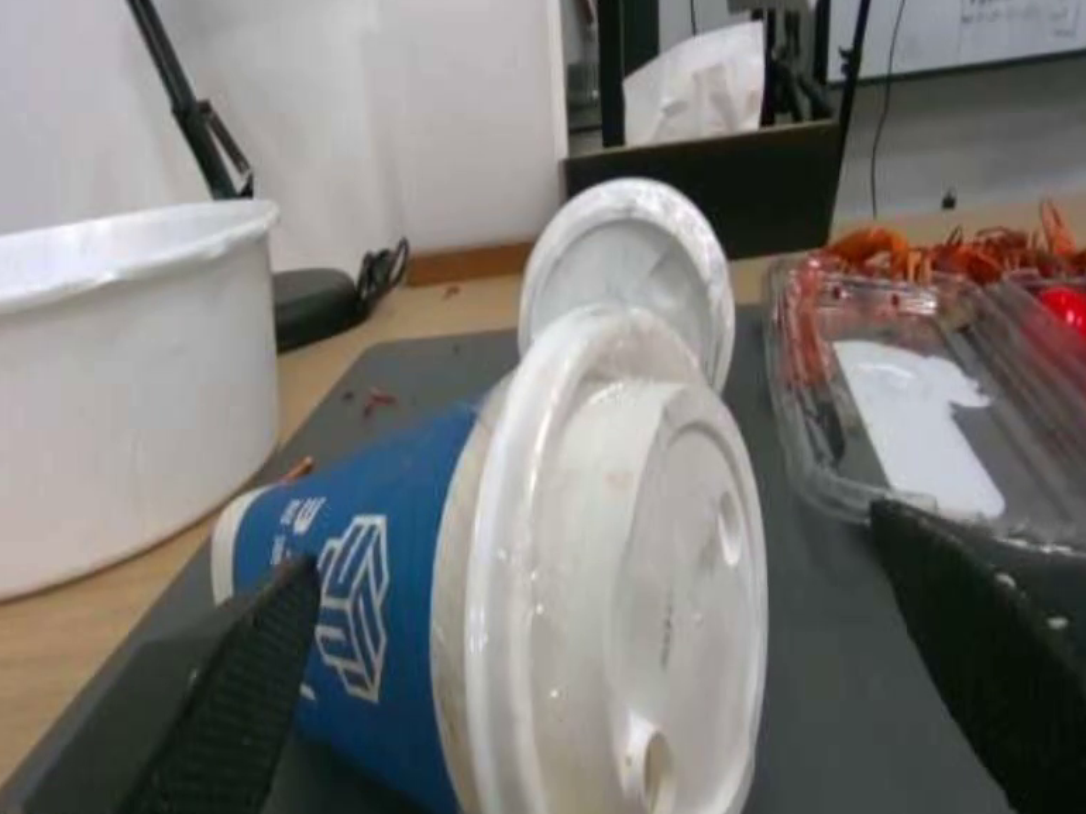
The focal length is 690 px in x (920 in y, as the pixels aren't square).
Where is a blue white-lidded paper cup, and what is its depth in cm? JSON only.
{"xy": [536, 656], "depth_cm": 10.3}
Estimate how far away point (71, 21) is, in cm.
65.2
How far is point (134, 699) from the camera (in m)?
0.081
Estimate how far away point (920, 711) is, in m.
0.176
